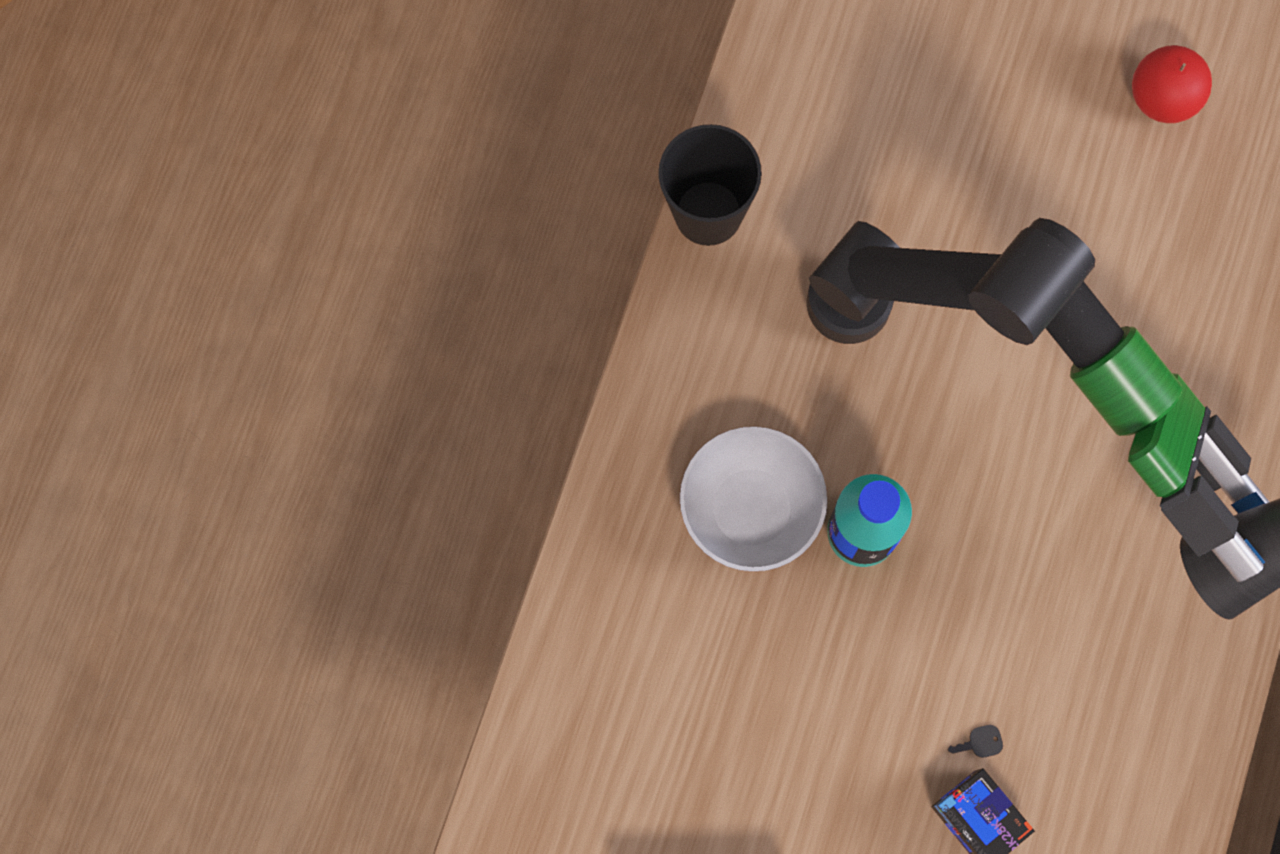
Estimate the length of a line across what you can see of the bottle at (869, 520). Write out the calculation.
True span ≈ 5.5 cm
Endpoints: (838, 500), (899, 540)
Apparent span = √((899 − 838)² + (540 − 500)²) = 73 px
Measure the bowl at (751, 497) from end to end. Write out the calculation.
True span ≈ 11.6 cm
Endpoints: (702, 447), (804, 550)
Apparent span = √((804 − 702)² + (550 − 447)²) = 145 px
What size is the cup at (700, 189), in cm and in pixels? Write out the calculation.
True span ≈ 9.1 cm
Endpoints: (680, 230), (732, 129)
Apparent span = √((732 − 680)² + (230 − 129)²) = 114 px
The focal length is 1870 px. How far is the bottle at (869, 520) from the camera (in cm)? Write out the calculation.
Distance from the camera = focal length × true span / apparent span = 1870 × 5.5 / 73 = 140.9 cm
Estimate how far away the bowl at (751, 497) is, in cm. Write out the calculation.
Distance from the camera = focal length × true span / apparent span = 1870 × 11.6 / 145 = 149.6 cm
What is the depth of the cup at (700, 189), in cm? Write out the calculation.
Distance from the camera = focal length × true span / apparent span = 1870 × 9.1 / 114 = 149.3 cm
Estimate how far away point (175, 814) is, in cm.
210.8
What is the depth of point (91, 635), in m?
2.16
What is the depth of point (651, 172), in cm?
226.7
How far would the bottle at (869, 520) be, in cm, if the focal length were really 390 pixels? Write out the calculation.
Distance from the camera = focal length × true span / apparent span = 390 × 5.5 / 73 = 29.4 cm
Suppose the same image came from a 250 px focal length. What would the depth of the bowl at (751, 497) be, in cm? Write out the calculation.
Distance from the camera = focal length × true span / apparent span = 250 × 11.6 / 145 = 20.0 cm
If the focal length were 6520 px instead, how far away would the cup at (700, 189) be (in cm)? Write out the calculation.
Distance from the camera = focal length × true span / apparent span = 6520 × 9.1 / 114 = 520.5 cm
